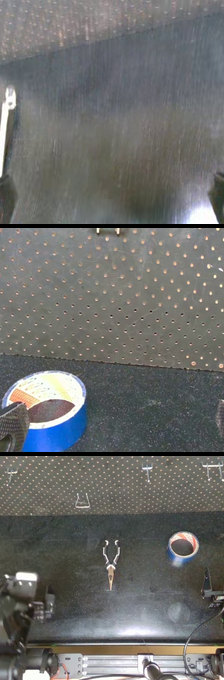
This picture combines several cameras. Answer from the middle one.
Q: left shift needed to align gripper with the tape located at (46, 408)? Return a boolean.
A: true
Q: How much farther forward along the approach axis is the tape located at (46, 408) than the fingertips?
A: 110 millimetres
